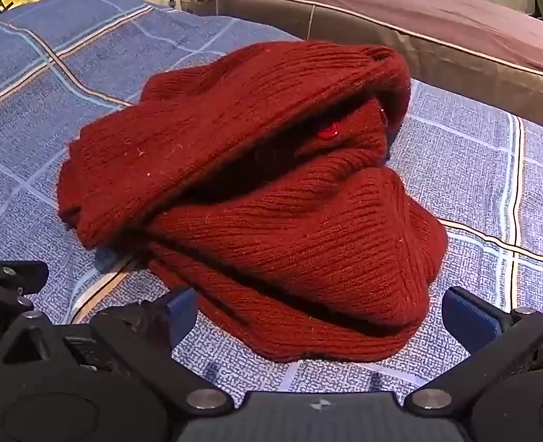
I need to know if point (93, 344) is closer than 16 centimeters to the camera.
yes
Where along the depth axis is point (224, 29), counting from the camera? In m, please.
~0.492 meters
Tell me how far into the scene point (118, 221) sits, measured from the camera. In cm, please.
~18.6 centimeters
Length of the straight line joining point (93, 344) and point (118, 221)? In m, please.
~0.114 meters
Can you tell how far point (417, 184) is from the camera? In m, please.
~0.274 meters
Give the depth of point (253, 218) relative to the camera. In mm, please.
~182 millimeters
